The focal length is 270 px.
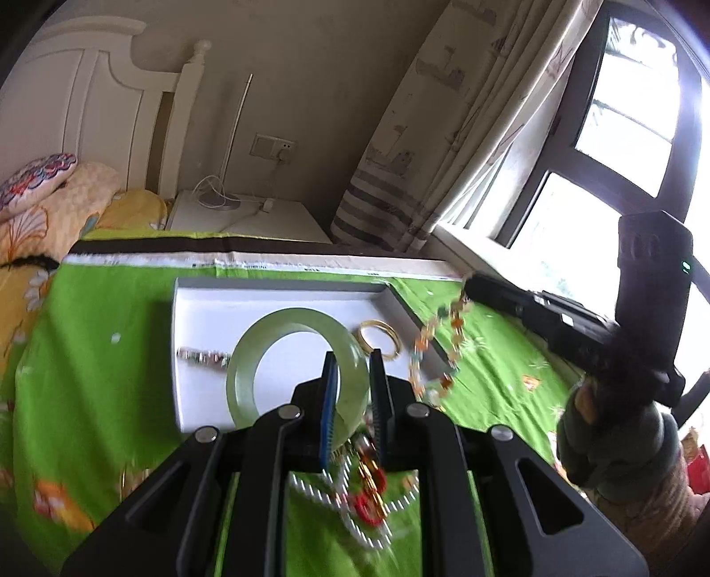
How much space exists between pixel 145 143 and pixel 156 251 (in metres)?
0.708

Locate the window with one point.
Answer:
(622, 145)

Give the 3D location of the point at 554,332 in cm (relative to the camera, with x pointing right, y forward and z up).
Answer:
(10.4, 11.3, -2.1)

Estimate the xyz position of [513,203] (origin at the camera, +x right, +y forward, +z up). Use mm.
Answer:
(626, 902, 347)

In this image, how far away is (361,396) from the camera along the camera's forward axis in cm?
11.6

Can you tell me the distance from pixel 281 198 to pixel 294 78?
0.499 meters

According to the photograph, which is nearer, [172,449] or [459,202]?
[172,449]

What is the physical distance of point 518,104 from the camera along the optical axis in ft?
1.538

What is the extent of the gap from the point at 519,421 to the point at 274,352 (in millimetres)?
334

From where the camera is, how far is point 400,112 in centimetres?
75.6

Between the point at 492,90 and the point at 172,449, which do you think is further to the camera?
the point at 492,90

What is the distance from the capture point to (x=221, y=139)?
0.790m

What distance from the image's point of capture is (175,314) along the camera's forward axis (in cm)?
23.5

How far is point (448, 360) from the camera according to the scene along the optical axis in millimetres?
313

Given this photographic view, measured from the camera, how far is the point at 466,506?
0.136 feet

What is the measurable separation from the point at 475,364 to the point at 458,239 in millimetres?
426

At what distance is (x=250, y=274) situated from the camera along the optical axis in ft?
1.149

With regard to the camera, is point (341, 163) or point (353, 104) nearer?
point (353, 104)
